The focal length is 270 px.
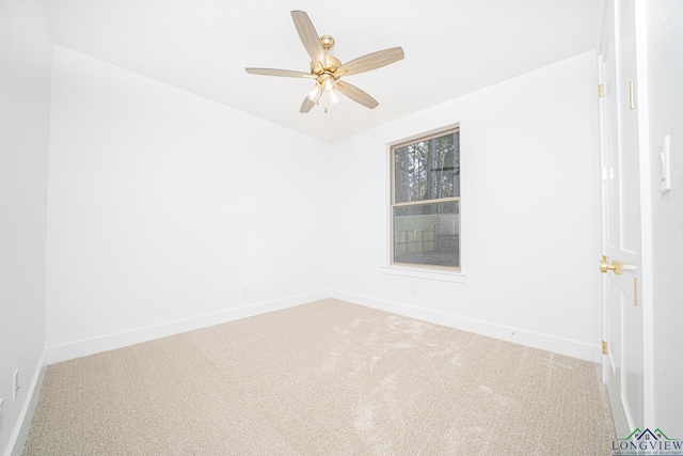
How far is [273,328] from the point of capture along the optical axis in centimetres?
308

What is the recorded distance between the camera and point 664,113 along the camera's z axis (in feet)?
2.30

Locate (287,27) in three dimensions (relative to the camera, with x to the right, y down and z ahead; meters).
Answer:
(-0.41, -1.53, 2.07)

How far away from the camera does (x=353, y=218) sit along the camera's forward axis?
168 inches

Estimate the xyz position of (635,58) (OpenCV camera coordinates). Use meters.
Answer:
(0.98, -0.57, 0.91)

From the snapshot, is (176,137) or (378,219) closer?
(176,137)

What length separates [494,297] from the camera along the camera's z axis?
9.21 ft

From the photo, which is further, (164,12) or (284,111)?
(284,111)

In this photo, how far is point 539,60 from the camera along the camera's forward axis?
96.6 inches

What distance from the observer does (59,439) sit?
1409 millimetres

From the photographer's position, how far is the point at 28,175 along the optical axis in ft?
5.59

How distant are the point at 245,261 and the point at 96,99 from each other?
2.17 metres

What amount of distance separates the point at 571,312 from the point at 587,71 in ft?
6.81

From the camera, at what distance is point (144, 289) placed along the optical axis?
9.02 feet

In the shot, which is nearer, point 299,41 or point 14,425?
point 14,425

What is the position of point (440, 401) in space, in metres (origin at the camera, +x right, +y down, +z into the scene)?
(0.62, 1.09, 1.72)

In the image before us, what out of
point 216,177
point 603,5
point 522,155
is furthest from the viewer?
point 216,177

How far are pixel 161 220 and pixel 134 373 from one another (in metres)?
1.47

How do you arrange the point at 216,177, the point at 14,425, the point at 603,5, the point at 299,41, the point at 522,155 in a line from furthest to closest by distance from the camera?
the point at 216,177 > the point at 522,155 > the point at 299,41 > the point at 603,5 > the point at 14,425

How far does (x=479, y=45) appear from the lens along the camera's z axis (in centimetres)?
227

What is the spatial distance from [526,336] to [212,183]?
3.72 meters

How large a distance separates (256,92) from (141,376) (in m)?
2.85

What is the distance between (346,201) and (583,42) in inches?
121
